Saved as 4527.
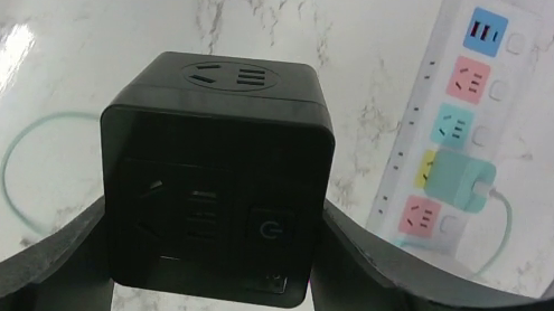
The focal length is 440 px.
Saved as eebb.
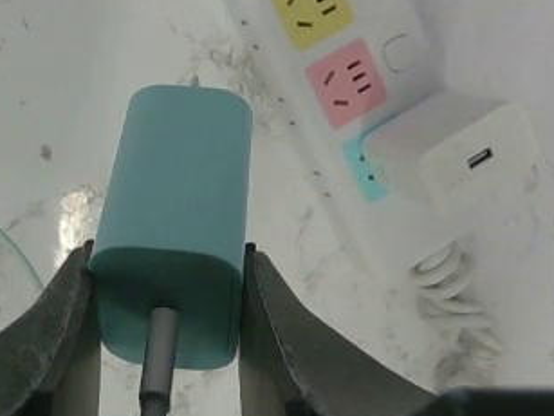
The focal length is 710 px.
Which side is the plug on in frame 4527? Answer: Right
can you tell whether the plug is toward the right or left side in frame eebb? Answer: Right
